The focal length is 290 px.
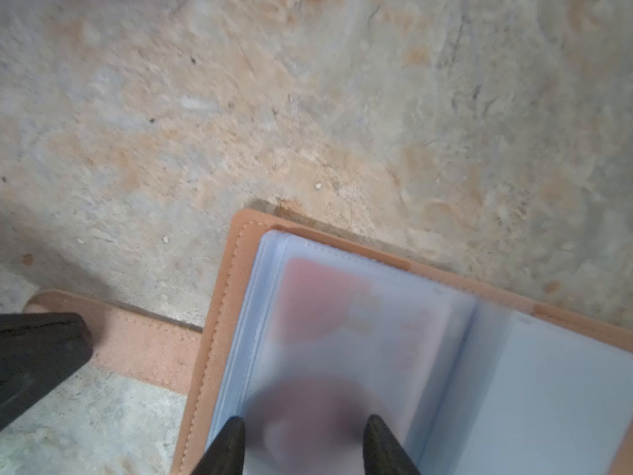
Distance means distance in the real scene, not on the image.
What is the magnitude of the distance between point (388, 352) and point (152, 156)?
9.6 cm

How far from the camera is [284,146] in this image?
0.097 meters

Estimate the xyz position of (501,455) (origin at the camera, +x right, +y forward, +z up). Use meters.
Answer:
(0.060, 0.093, -0.066)

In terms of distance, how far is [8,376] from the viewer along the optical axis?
72 mm

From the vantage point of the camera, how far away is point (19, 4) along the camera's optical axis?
91 mm

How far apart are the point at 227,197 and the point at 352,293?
0.050 m

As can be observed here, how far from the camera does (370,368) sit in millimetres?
90

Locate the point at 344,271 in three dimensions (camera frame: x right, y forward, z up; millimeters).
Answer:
(8, 90, -10)

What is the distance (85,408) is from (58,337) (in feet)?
0.109

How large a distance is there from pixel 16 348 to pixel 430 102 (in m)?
0.138

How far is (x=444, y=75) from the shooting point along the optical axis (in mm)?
100

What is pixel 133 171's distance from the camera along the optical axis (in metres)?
0.095

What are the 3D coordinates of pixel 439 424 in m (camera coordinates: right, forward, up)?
(0.040, 0.093, -0.057)

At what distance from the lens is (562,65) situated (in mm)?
102

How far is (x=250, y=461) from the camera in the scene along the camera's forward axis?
0.088 meters

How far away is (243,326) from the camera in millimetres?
95

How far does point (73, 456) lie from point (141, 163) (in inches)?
3.98

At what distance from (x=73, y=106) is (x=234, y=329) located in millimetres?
85
